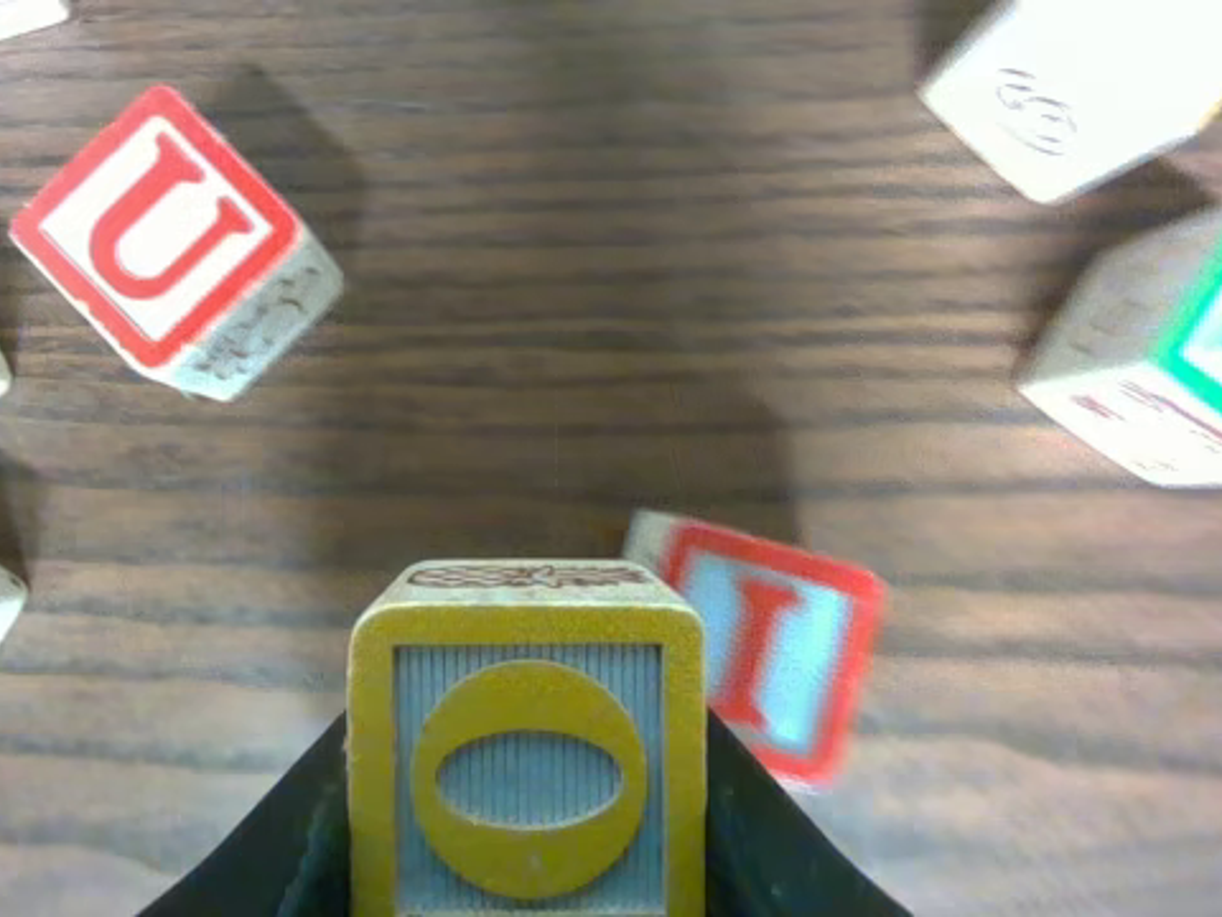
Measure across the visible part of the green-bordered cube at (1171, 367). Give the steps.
Actual size ≈ 4.1 cm
Endpoints: (1171, 227), (1171, 485)
Apparent size = 485 - 227 = 258 px
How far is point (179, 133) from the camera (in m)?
0.11
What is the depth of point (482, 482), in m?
0.14
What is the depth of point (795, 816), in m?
0.07
